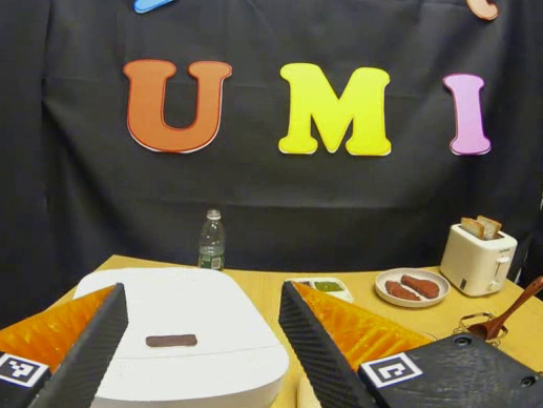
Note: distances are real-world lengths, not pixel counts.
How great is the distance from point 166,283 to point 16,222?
618 mm

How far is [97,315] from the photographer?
0.109 meters

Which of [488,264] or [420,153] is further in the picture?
[420,153]

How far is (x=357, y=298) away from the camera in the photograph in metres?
0.721

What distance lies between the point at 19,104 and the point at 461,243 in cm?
119.8

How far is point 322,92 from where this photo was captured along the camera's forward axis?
2.884 ft

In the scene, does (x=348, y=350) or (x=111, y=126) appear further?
(x=111, y=126)

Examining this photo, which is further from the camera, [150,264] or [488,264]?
[150,264]

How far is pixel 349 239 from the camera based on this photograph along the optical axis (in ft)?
3.183

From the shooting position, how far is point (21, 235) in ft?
2.433

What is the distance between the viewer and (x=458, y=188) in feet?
3.179

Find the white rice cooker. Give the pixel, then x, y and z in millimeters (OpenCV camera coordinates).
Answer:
(180,365), at (-72, 168, 261)

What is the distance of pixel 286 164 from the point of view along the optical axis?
910 mm

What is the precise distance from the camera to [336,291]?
0.734 metres

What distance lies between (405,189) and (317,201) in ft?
0.894

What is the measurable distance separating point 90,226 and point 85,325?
0.911m

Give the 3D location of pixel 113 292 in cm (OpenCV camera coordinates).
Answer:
(-6.6, 4.7, 13.2)

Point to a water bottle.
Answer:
(210, 240)

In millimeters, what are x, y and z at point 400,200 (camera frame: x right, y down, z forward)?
(386, 2, 953)
